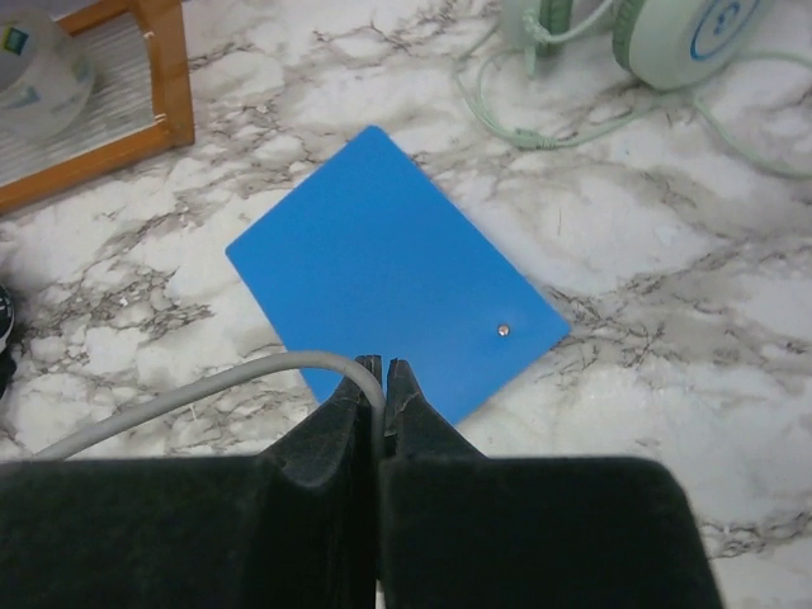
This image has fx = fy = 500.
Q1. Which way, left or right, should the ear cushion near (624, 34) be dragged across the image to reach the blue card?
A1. left

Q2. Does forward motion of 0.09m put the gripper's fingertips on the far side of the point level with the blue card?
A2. no

